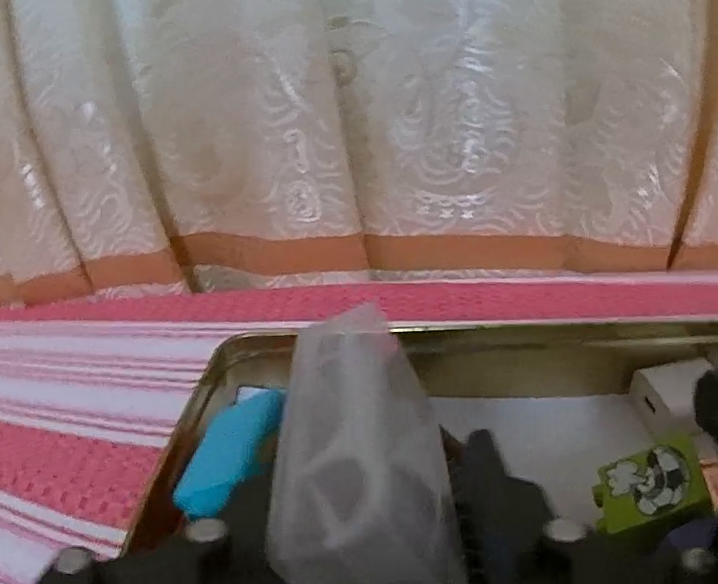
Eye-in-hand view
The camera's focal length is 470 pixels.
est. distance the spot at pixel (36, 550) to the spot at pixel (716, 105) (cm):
52
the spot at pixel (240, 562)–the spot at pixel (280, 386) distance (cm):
15
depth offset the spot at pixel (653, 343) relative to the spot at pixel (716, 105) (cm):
-6
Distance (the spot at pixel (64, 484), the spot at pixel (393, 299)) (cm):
25
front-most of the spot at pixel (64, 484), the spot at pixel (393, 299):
spot at pixel (64, 484)
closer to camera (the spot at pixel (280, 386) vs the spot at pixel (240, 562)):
spot at pixel (240, 562)
